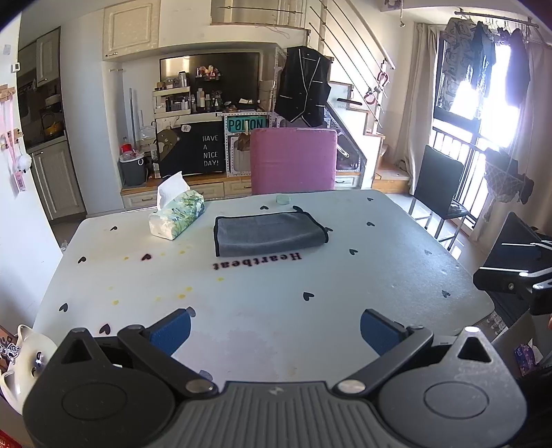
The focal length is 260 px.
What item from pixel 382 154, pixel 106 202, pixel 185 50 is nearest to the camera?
pixel 185 50

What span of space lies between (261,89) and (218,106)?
1.729ft

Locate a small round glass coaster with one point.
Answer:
[283, 199]

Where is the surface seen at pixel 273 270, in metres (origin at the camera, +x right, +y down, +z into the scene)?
(-0.003, 0.048, 0.615)

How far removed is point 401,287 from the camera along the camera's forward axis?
58.0cm

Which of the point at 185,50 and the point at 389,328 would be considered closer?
the point at 389,328

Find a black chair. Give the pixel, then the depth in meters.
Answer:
[436, 186], 1.647 meters

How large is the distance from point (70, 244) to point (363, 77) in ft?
8.278

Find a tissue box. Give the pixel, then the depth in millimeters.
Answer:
[177, 215], 677 millimeters

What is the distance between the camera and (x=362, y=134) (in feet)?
7.513

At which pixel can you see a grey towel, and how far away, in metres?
(269, 233), 0.712 metres

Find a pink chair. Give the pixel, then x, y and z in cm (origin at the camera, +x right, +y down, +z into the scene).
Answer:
(293, 160), at (15.8, -74.9, 206.2)

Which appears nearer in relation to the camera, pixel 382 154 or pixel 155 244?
pixel 155 244

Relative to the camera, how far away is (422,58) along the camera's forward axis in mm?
2001

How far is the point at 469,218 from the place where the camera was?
2196 millimetres

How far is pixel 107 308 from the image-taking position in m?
0.478

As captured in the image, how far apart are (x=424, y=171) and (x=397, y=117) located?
4.734 ft

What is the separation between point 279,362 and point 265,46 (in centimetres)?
239.6

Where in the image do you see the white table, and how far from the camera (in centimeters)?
(262, 296), 54.9 centimeters

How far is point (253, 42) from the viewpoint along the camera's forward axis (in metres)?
1.557

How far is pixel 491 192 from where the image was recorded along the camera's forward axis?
1440mm

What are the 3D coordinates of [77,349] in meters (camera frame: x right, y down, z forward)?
(-0.076, 0.038, 0.071)

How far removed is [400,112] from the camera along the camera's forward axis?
2.607m
